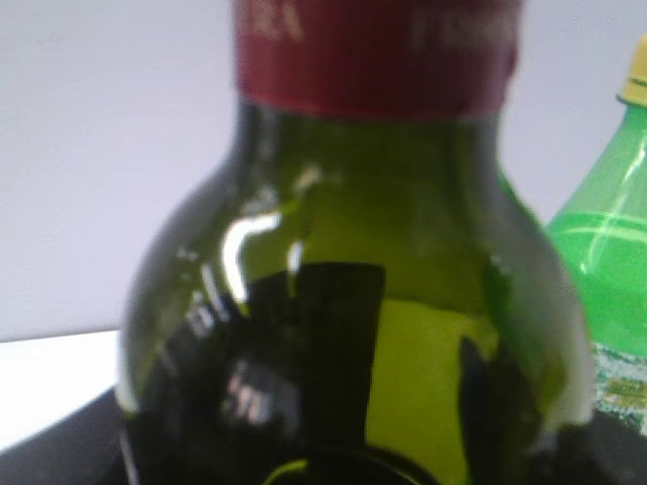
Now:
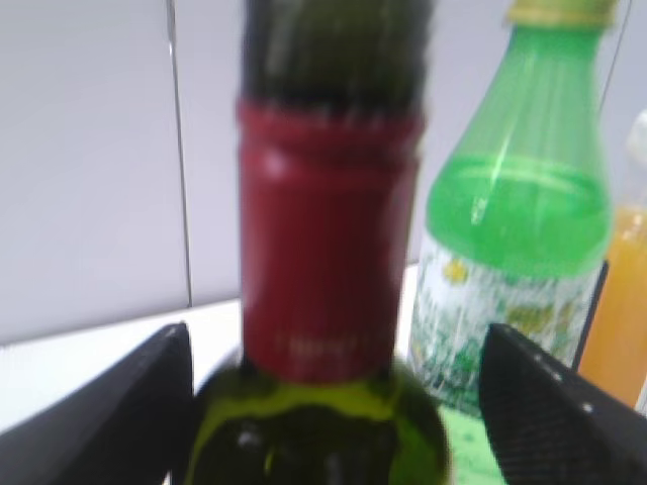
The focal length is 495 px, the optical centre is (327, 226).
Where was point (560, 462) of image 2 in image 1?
on the gripper
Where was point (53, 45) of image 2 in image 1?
[188, 72]
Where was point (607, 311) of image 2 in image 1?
out of view
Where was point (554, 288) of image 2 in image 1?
out of view
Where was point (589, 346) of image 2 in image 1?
out of view
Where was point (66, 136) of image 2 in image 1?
[194, 152]
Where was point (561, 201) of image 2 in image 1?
out of view
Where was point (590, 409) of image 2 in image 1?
on the gripper
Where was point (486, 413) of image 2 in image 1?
on the gripper
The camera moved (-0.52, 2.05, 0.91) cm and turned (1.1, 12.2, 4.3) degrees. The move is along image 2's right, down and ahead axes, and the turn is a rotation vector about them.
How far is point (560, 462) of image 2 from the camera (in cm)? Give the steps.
In image 1: it moves with the camera, so can't triangulate
Depth ≈ 8.2 cm
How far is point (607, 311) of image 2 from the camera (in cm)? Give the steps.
In image 1: out of view, so can't triangulate
Depth ≈ 25.2 cm
